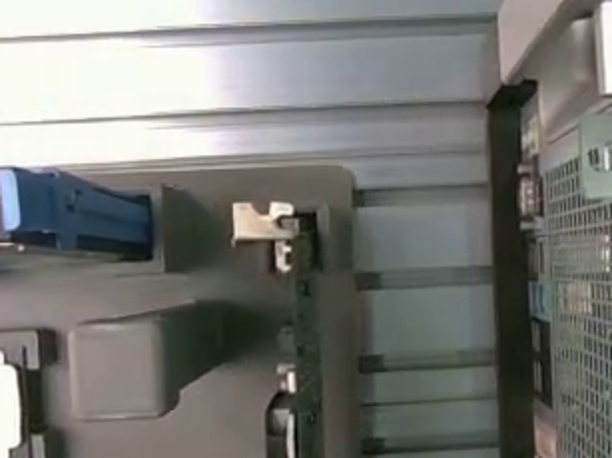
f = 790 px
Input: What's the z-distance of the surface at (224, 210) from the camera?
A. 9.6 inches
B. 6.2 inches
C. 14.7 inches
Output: C
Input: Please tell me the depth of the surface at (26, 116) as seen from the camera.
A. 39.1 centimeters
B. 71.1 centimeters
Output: A
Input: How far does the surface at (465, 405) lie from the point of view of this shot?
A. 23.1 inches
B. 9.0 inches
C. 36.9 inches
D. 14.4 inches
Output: D
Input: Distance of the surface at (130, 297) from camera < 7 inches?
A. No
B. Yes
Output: A
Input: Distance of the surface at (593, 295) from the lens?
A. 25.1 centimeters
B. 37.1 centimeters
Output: A
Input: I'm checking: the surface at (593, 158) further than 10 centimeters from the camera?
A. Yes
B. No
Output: A
